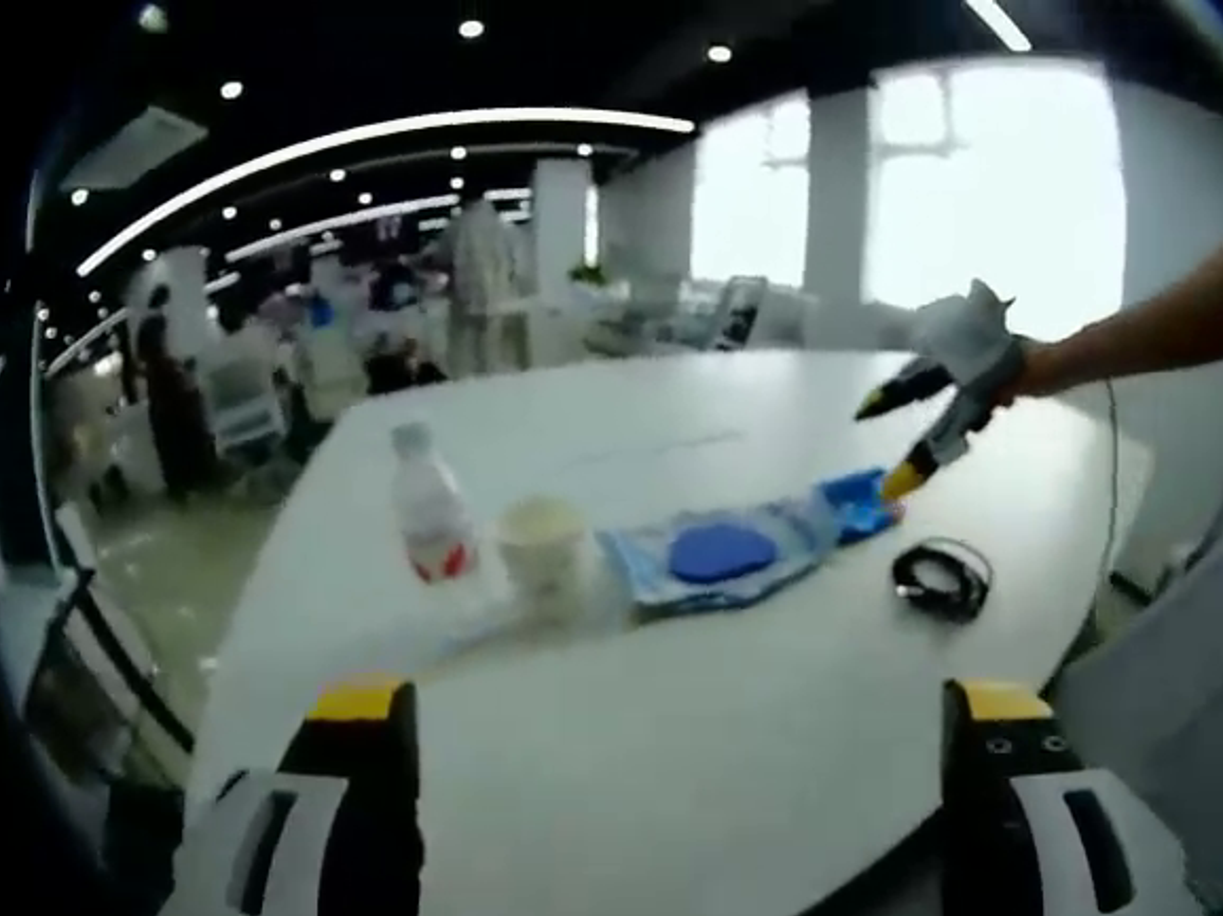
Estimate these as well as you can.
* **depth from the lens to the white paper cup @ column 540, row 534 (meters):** 0.315
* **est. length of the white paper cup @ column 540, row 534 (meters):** 0.096
